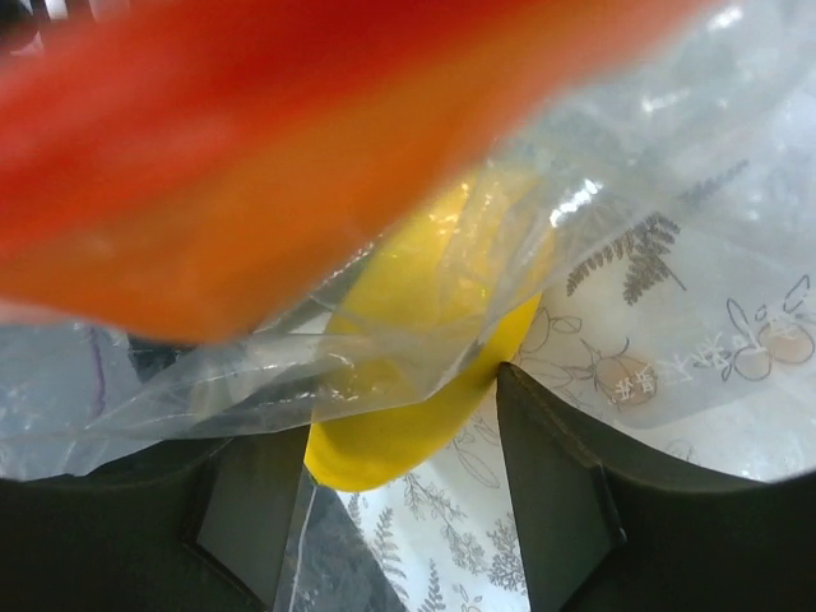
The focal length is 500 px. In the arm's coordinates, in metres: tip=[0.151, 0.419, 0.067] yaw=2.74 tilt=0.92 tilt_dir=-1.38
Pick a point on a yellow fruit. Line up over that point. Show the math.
Yellow fruit: at (408, 383)
Spot straight below the gripper: (403, 376)
Offset right in the image ≈ 0.001 m
Offset up in the image ≈ -0.002 m
Image right, in the arm's axes = (cos(yaw), sin(yaw)) = (cos(2.74), sin(2.74)) = (-0.920, 0.391)
Image up, in the arm's axes = (-sin(yaw), cos(yaw)) = (-0.391, -0.920)
Move = offset right × image right + offset up × image up = 0.001 × (-0.920, 0.391) + (-0.002) × (-0.391, -0.920) = (0.000, 0.002) m
New position = tip + move = (0.151, 0.419) + (0.000, 0.002) = (0.151, 0.421) m
Distance to move = √(0.000² + 0.002²) = 0.002 m
Lined up to begin with (within 0.02 m)? 0.002 < 0.02, so yes
